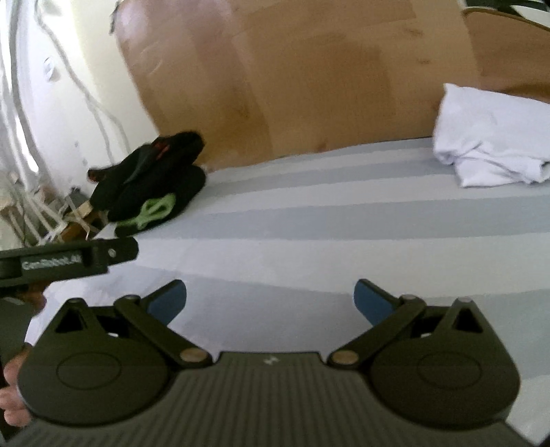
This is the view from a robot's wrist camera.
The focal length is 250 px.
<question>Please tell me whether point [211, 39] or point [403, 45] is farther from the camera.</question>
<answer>point [211, 39]</answer>
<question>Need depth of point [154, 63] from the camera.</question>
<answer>45.5 centimeters</answer>
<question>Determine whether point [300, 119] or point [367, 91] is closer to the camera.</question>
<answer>point [367, 91]</answer>
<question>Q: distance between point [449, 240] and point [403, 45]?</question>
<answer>31.4 centimeters</answer>
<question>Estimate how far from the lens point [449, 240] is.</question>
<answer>15.4 centimeters</answer>
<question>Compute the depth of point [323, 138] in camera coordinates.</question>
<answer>41.8 centimeters</answer>
